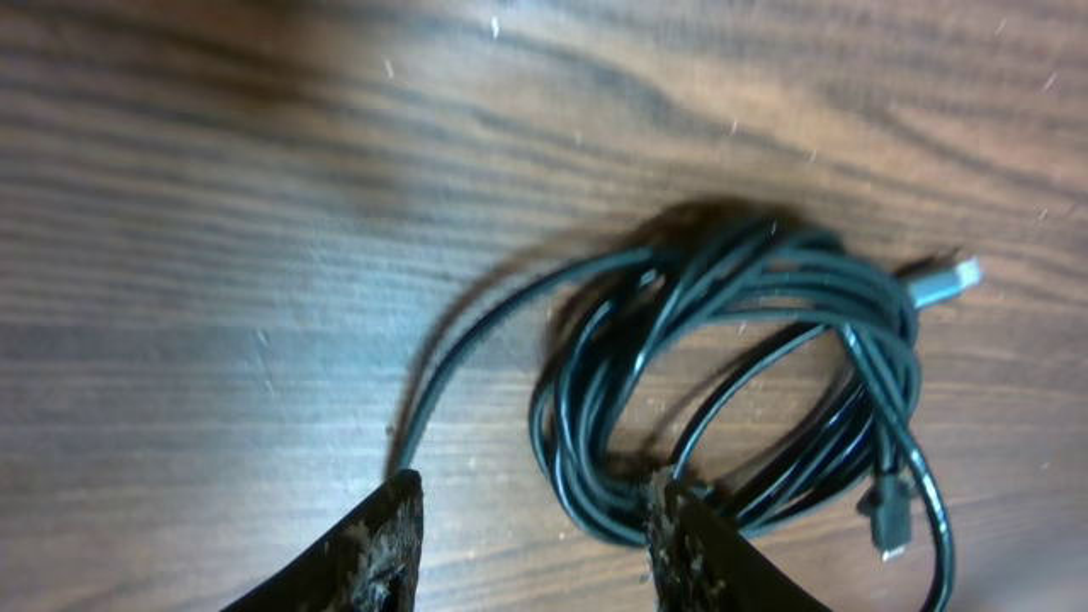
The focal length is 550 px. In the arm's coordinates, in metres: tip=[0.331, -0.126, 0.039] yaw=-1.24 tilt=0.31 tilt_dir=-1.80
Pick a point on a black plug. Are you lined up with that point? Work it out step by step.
Black plug: pixel (886, 502)
Where the gripper would land: (490, 336)
Error right in the image ≈ 0.117 m
Error up in the image ≈ -0.066 m
Image right, in the arm's axes = (cos(yaw), sin(yaw)) = (cos(-1.24), sin(-1.24)) = (0.325, -0.946)
Image up, in the arm's axes = (-sin(yaw), cos(yaw)) = (0.946, 0.325)
Move = error right × image right + error up × image up = 0.117 × (0.325, -0.946) + (-0.066) × (0.946, 0.325) = (-0.024, -0.132) m
Target = tip + move = (0.331, -0.126) + (-0.024, -0.132) = (0.307, -0.258) m
Distance to move = √((-0.024)² + (-0.132)²) = 0.134 m
Lined up (within 0.02 m)? 0.134 ≥ 0.02, so no
